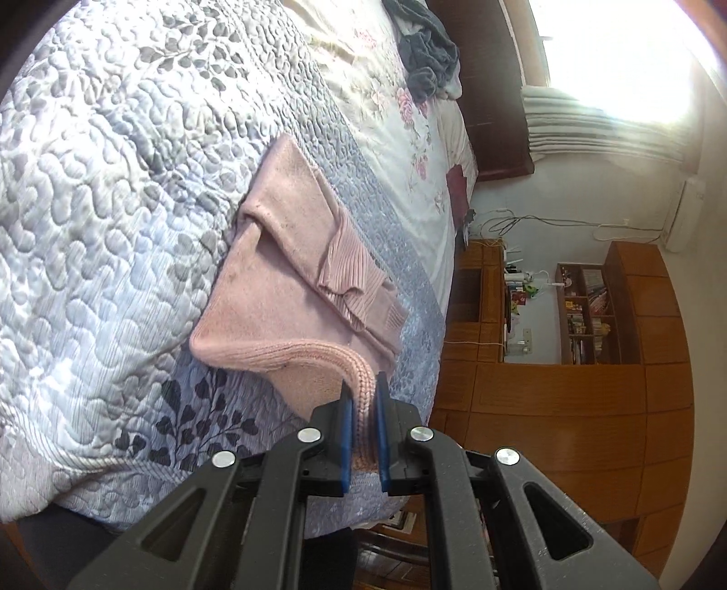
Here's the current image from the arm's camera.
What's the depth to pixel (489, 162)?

160.8cm.

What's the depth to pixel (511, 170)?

161.1cm.

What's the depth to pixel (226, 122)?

24.0cm.

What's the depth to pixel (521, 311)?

252.3cm.

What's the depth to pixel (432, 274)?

97.8cm.

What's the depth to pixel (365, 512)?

50.6cm.

